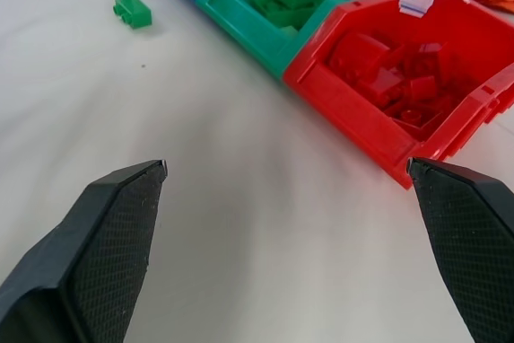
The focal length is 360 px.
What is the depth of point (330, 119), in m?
0.257
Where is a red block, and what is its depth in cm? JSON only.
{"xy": [412, 118], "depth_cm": 24.9}
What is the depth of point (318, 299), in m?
0.192
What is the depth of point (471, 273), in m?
0.073
